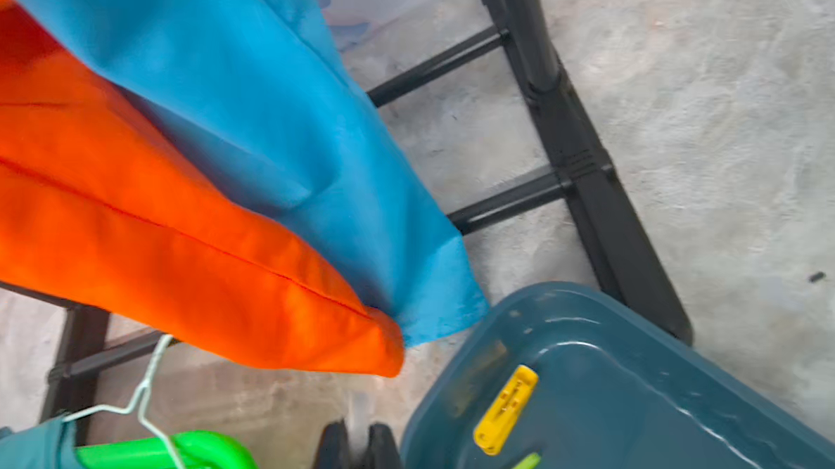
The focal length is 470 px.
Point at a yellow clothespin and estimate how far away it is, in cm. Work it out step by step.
Location: (494, 426)
Opposite edges: (482, 449), (527, 367)
Span in the image = √((527 − 482)² + (449 − 367)²) = 94 px
Actual span ≈ 5.7 cm
Depth = focal length × actual span / span in the image = 470 × 5.7 / 94 = 28.5 cm
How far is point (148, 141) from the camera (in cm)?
20.9
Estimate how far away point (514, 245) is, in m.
0.37
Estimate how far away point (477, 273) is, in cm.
37.6
